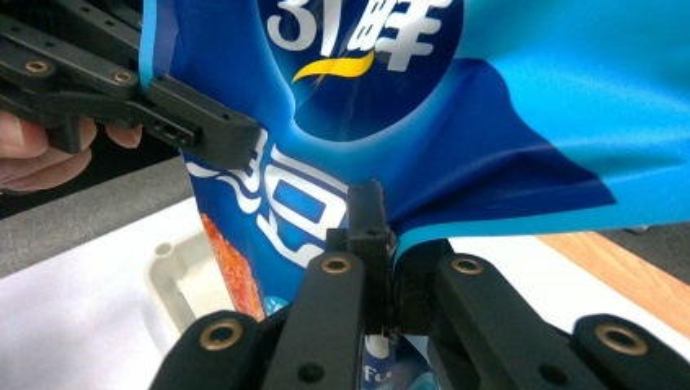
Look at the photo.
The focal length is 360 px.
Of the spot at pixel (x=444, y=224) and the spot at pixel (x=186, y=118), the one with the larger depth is the spot at pixel (x=186, y=118).
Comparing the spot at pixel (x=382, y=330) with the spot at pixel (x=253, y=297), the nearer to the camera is the spot at pixel (x=382, y=330).
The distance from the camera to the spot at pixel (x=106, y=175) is 120.6 cm.
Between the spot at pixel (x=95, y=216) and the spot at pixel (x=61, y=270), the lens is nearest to the spot at pixel (x=61, y=270).
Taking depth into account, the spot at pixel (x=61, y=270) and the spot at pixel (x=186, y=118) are 33.2 cm apart.
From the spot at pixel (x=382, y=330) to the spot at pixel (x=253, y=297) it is 10.3 cm.
